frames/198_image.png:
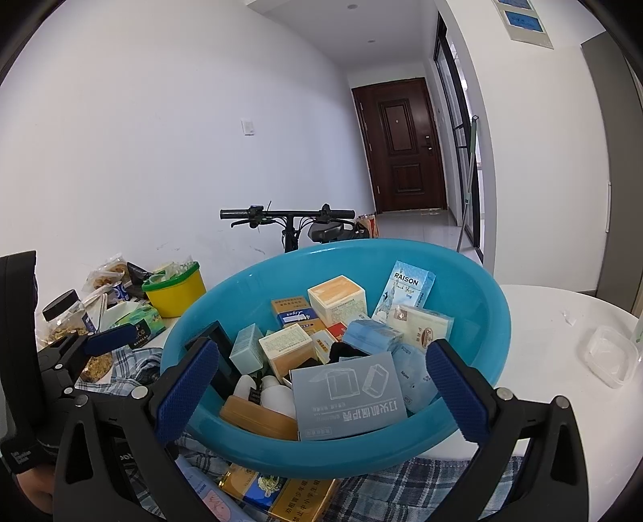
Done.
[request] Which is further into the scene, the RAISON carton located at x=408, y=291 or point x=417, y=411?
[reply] RAISON carton located at x=408, y=291
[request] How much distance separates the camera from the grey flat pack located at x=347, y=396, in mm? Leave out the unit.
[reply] 128
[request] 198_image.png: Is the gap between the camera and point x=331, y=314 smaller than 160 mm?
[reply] No
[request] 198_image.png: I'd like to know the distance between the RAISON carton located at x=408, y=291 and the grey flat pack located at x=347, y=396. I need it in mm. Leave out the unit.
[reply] 196
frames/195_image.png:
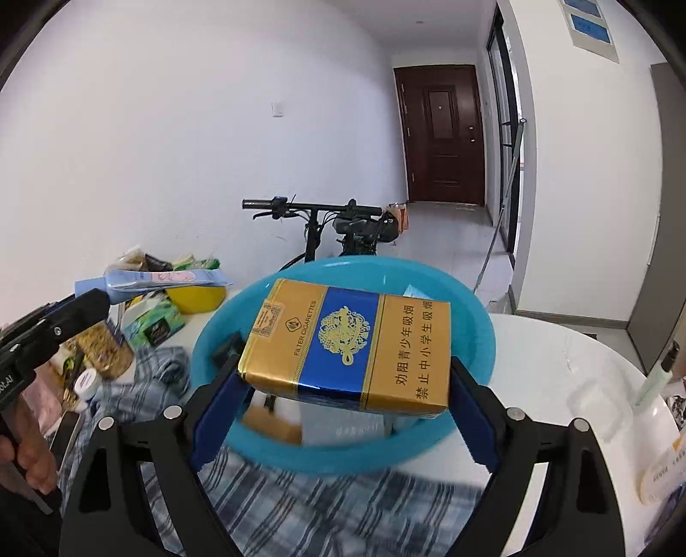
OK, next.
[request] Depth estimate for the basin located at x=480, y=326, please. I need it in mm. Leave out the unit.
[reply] 249
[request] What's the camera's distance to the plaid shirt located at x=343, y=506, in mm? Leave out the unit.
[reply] 185
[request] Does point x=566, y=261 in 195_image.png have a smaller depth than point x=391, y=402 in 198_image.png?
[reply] No
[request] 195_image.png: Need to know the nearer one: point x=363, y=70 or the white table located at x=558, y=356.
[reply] white table located at x=558, y=356
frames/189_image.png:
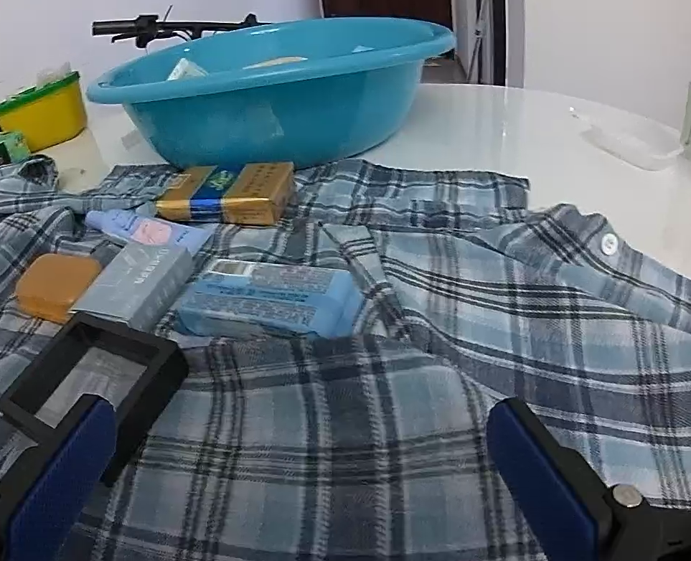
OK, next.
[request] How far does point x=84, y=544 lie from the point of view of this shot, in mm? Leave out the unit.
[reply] 121
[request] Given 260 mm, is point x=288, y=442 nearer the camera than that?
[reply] Yes
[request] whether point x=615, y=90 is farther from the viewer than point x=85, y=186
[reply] Yes
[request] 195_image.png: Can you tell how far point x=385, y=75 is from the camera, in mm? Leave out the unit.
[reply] 2518
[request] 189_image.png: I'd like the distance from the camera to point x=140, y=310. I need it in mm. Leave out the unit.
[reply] 200
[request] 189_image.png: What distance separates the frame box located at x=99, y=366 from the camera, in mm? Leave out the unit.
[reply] 190
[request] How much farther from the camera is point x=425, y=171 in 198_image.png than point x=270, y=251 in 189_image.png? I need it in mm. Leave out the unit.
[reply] 3147
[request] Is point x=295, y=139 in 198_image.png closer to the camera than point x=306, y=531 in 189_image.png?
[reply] No
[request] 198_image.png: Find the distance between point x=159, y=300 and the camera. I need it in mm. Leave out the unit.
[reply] 449
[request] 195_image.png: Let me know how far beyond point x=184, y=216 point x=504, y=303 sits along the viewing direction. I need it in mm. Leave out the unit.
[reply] 771
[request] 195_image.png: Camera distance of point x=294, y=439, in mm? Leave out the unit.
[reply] 189
